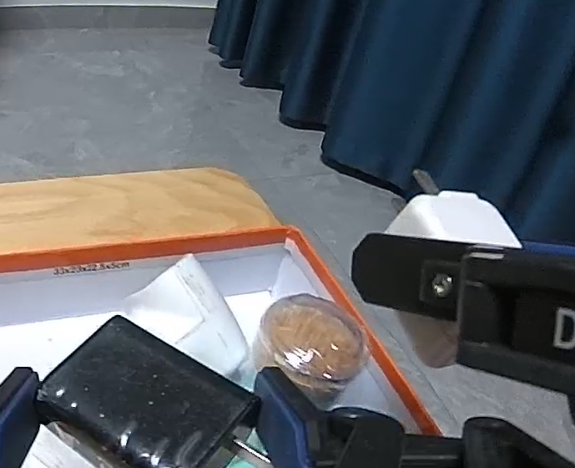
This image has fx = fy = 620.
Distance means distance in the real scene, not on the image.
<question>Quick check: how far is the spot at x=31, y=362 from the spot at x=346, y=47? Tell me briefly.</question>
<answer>It's about 100.0 cm.</answer>
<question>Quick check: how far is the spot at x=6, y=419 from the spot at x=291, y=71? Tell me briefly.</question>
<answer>It's about 115.4 cm.</answer>
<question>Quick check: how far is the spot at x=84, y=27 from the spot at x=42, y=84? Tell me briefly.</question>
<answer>It's about 31.3 cm.</answer>
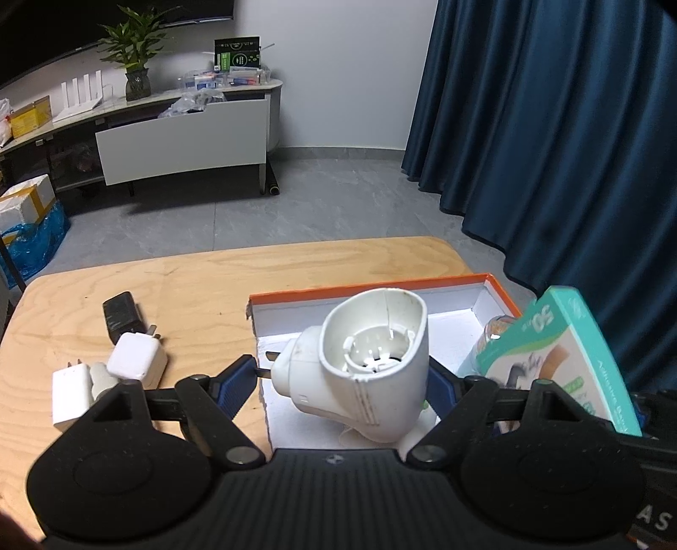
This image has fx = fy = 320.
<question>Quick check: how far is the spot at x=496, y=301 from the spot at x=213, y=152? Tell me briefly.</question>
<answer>It's about 82.1 cm.</answer>
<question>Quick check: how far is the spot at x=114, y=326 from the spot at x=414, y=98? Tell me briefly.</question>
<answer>It's about 137.4 cm.</answer>
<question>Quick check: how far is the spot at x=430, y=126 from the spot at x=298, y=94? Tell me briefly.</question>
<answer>It's about 52.7 cm.</answer>
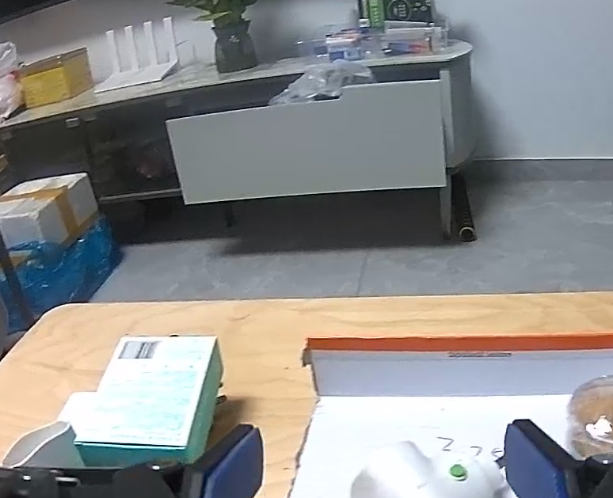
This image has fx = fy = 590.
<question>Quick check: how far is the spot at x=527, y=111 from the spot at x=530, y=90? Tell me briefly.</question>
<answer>It's about 6.2 cm.</answer>
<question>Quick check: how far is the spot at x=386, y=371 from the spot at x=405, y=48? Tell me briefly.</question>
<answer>It's about 111.2 cm.</answer>
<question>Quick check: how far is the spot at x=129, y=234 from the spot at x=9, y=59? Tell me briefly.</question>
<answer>It's about 67.6 cm.</answer>
